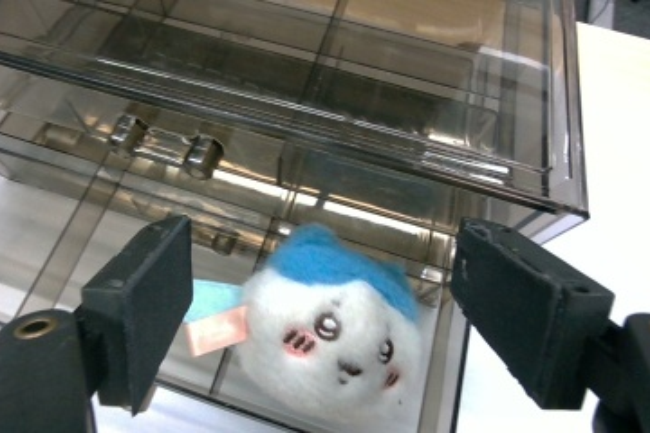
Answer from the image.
> Not the length, the width: how wide is the small white plush toy, in mm? Digits only.
56
